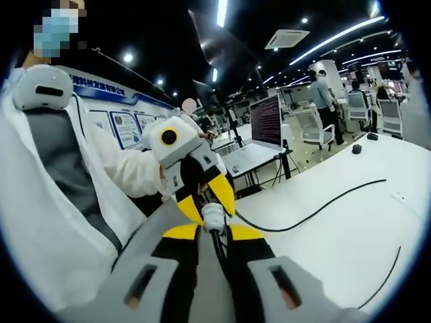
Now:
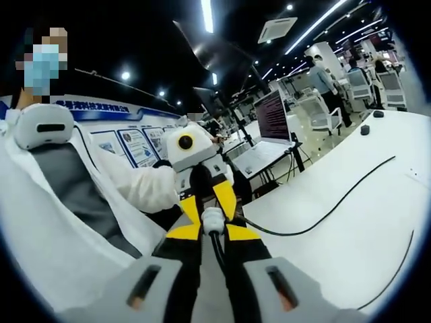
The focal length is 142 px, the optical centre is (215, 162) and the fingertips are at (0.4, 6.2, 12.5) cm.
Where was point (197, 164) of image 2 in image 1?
[185, 157]
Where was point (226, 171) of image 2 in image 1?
[218, 162]
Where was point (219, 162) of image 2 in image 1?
[209, 153]
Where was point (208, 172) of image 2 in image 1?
[199, 165]
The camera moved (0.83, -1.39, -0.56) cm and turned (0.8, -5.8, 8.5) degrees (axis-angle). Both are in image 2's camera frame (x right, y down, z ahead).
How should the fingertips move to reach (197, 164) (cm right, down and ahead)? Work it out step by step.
Match in image 1: (185, 157)
Lens distortion: small
Without the rotation = (185, 157) rotated by (-0.8, 5.8, -8.5) degrees = (199, 162)
Disparity in x = 199 - 197 = 2 px, too small to triangulate
Depth by eye: about 24.1 cm
Right of the camera = (x - centre x) * depth / focal length = (197 - 215) * 24.1 / 142 = -3.1 cm
Down from the camera = (y - centre y) * depth / focal length = (164 - 162) * 24.1 / 142 = 0.3 cm
From the fingertips = (right, down, depth) - fingertips = (-3.1, 0.3, 24.1) - (0.4, 6.2, 12.5) = (-3.5, -5.9, 11.6) cm
Between the fingers? no
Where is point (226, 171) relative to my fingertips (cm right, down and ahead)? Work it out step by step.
Match in image 1: (218, 162)
Lens distortion: small
Without the rotation = (218, 162) rotated by (-0.8, 5.8, -8.5) degrees = (233, 162)
Disparity in y = 162 - 171 = -9 px, too small to triangulate
Depth by eye: about 19.1 cm
Right of the camera = (x - centre x) * depth / focal length = (226 - 215) * 19.1 / 142 = 1.5 cm
Down from the camera = (y - centre y) * depth / focal length = (171 - 162) * 19.1 / 142 = 1.2 cm
From the fingertips = (right, down, depth) - fingertips = (1.5, 1.2, 19.1) - (0.4, 6.2, 12.5) = (1.1, -5.0, 6.6) cm
Between the fingers? no
